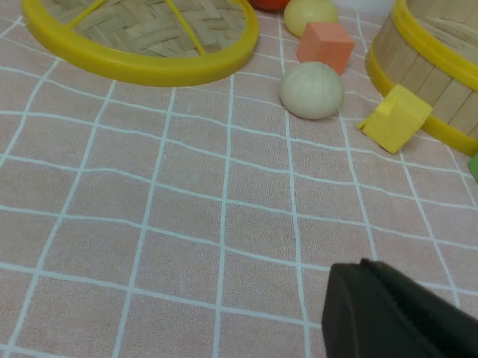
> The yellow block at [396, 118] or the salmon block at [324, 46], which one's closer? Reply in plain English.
Looks like the yellow block.
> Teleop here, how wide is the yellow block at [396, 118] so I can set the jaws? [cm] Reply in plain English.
Just about 4.8 centimetres.
